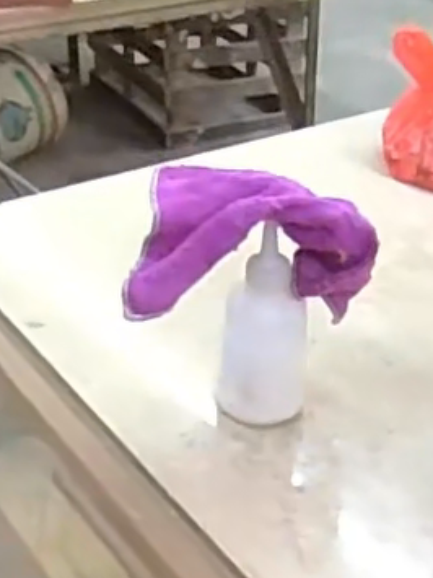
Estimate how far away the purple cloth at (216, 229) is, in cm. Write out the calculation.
Endpoints: (141, 245), (378, 248)
Actual size ≈ 15.3 cm
Size in pixels = sqrt((378 - 141)^2 + (248 - 245)^2) = 237 px
Focal length ≈ 930 px
Depth = focal length * actual size / size in pixels = 930 * 15.3 / 237 = 60.0 cm
